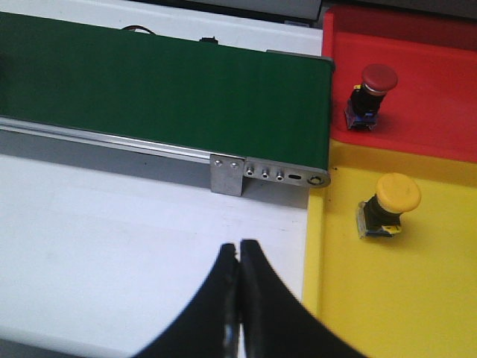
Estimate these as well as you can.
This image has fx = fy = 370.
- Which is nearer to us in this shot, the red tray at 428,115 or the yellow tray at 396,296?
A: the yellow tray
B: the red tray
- A
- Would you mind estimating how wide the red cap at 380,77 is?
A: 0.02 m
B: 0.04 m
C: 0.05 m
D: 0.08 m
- B
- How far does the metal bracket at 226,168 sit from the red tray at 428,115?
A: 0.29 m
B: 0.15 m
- A
